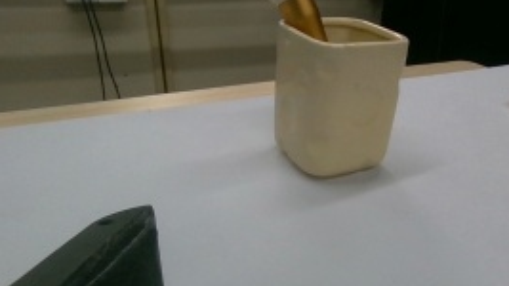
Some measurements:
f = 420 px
Operator: What's the actual width across the beige cup near x=338, y=75?
Robot: 9.7 cm
Operator: How far off is the beige cup near x=338, y=75 from whoever took this picture?
Robot: 28.4 cm
